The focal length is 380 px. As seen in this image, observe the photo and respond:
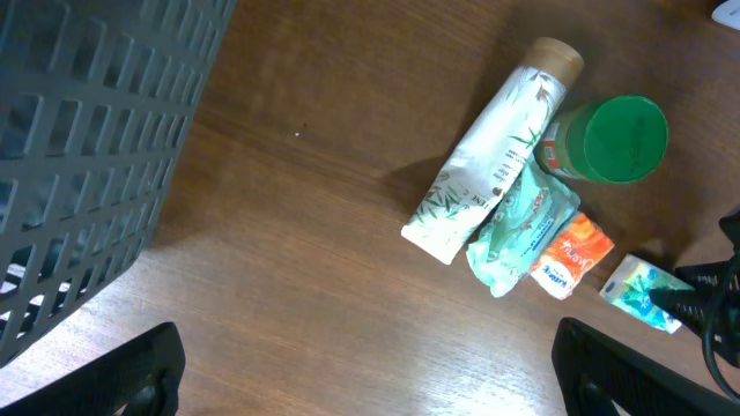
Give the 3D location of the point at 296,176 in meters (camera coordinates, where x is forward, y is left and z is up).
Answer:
(0.359, 0.071, 0.031)

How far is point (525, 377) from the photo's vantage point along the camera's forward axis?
1.316 feet

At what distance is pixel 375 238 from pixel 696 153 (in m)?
0.330

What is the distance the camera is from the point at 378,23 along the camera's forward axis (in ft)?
1.119

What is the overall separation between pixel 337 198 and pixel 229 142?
11.3 cm

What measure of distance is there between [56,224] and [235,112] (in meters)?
0.191

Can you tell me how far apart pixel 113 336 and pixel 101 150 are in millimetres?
267

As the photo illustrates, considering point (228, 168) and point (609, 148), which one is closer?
point (609, 148)

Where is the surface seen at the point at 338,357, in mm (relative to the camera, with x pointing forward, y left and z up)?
(389, 34, -155)

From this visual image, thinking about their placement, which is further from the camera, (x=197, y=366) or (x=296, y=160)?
(x=197, y=366)

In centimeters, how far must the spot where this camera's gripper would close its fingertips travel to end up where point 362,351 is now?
31.6

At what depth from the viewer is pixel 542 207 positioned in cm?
33.0

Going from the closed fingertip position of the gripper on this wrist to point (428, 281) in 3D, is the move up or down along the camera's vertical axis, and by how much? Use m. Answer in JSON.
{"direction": "down", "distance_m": 0.040}

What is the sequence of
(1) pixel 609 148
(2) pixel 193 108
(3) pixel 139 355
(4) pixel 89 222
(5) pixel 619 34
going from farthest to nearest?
(5) pixel 619 34
(2) pixel 193 108
(1) pixel 609 148
(4) pixel 89 222
(3) pixel 139 355

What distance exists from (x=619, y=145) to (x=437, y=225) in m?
0.151

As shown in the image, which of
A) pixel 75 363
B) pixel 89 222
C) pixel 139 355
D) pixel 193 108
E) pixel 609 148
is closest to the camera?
pixel 139 355

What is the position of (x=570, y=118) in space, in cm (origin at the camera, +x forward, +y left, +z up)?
(30.2, -16.2, 7.3)

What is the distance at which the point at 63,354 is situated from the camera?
14.84 inches

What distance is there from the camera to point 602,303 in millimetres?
391

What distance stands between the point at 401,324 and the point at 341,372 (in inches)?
3.23

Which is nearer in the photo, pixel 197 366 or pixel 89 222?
pixel 89 222

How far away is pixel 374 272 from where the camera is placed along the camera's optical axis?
1.236 feet

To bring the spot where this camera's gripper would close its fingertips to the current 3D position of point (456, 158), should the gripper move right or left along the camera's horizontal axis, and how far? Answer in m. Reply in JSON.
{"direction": "right", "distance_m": 0.079}

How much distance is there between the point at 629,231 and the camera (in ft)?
1.244

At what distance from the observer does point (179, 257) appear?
0.367 metres

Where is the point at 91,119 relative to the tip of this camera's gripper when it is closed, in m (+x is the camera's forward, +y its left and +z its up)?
(0.089, 0.137, 0.078)

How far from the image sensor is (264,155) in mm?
355
